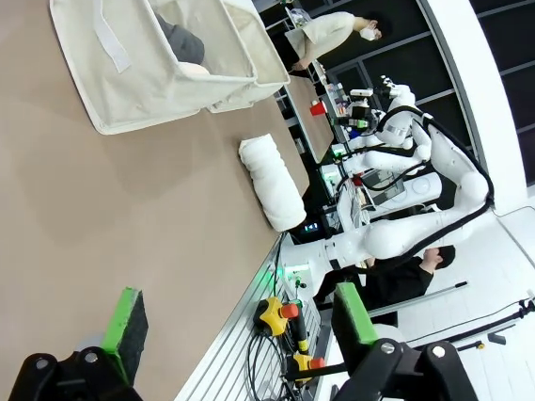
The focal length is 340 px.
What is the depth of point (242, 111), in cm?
84.3
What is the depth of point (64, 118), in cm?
34.5
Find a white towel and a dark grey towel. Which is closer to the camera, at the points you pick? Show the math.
White towel: pixel (275, 187), depth: about 71.2 cm
Dark grey towel: pixel (185, 44), depth: about 51.7 cm
Compare the depths: 51.7 < 71.2
Closer: dark grey towel
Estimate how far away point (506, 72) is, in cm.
300.4
